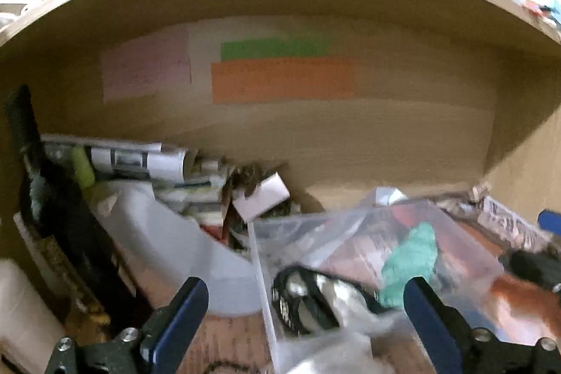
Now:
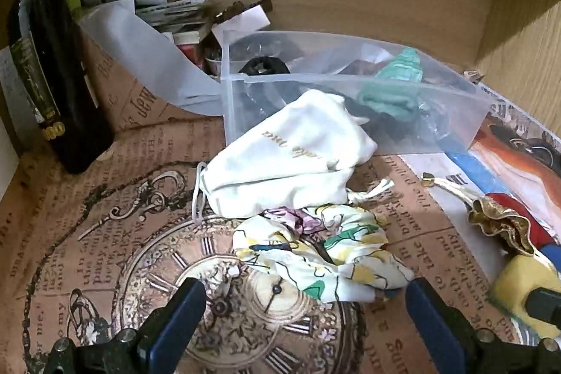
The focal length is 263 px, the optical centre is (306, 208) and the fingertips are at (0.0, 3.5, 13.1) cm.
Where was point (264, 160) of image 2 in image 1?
out of view
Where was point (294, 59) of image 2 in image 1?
[316, 228]
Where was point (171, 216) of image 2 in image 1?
out of view
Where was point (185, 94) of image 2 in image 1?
[217, 277]
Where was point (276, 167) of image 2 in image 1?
out of view
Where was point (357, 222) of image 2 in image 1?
out of view
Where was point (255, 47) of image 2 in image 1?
[280, 234]
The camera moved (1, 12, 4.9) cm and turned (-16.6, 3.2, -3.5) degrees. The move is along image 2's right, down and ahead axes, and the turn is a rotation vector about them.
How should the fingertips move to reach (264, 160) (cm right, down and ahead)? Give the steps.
In image 1: out of view, so can't triangulate
Estimated depth: about 14.5 cm
Right of the camera = (x - centre x) * depth / focal length = (264 - 306) * 14.5 / 263 = -2.3 cm
Down from the camera = (y - centre y) * depth / focal length = (160 - 208) * 14.5 / 263 = -2.6 cm
Offset = (right, down, depth) - fingertips = (-2.3, -2.6, 14.5) - (0.0, 3.5, 13.1) = (-2.3, -6.1, 1.4) cm
Would closing now pinch that exact spot? no
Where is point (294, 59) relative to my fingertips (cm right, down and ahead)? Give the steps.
In image 1: (316, 228)
Lens distortion: too large to triangulate
Estimated depth: about 28.4 cm
Right of the camera: about -1.5 cm
Down from the camera: about -18.1 cm
Offset = (right, down, depth) - fingertips = (-1.5, -18.1, 28.4) - (0.0, 3.5, 13.1) = (-1.5, -21.6, 15.3) cm
Would closing now pinch that exact spot? no
